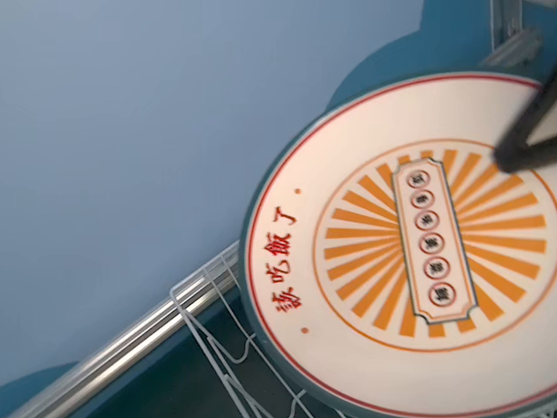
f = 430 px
Prompt: Could you estimate how far the spot at (238,123) is from the camera?
Response: 22.0 inches

Prompt: Roughly how far is the spot at (238,123) from the spot at (212,2) in the actual scene?
Response: 5.1 inches

Prompt: Let me know whether the spot at (131,261) is farther from the camera than 8.9 inches. Yes or no?
Response: yes

Prompt: How far from the camera would you say the spot at (214,69) is?
Response: 20.3 inches

Prompt: Tell me how much more distant the spot at (9,290) is than the spot at (448,372).
Response: 11.8 inches

